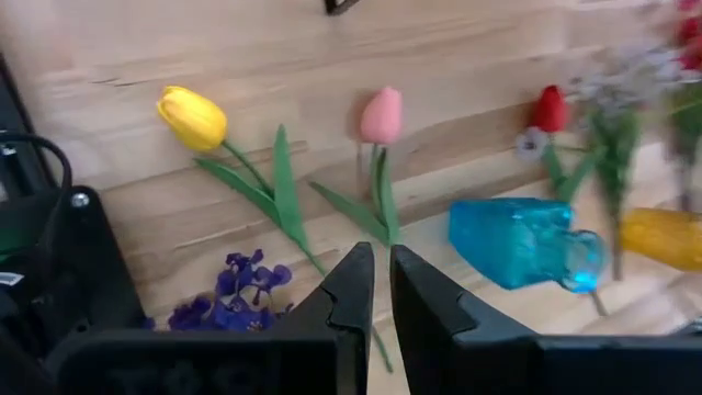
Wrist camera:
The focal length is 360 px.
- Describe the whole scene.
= Yellow, pink and red tulips lie on a light wooden surface, with purple flowers near the bottom and white flowers toward the right. A translucent blue bottle or vase lies on its side, with a yellow-orange object at the right edge. Black gripper fingers are at the bottom, and dark equipment with a cable is on the left.
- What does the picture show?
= A robot gripper is above a wooden surface with several artificial-looking flowers, a blue glass-like bottle or vase and a yellow-orange object lying on it.
- Compare point (x=429, y=72) with point (x=160, y=206): which one is closer to the camera?
= point (x=160, y=206)
- the yellow tulip near (x=193, y=116) further than 34 centimeters from cam
= No.
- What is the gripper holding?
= The gripper doesn't appear to be holding anything.
